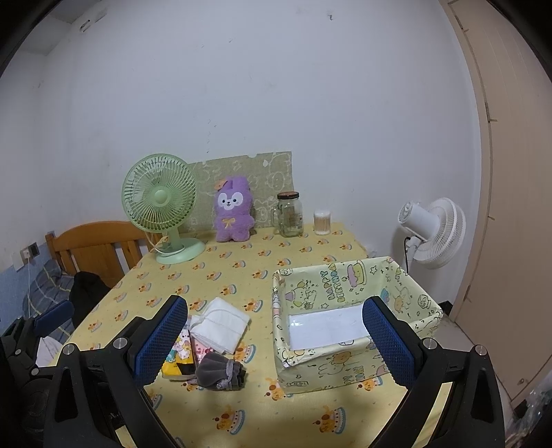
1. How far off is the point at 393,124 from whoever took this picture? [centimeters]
Looks like 66.1 centimeters.
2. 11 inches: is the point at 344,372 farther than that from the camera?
No.
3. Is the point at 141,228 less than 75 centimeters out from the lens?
Yes.
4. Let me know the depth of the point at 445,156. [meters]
Looks like 0.695 meters.
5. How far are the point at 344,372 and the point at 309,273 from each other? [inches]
approx 6.1 inches
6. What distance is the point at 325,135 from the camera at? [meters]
Somewhere near 0.688 meters.
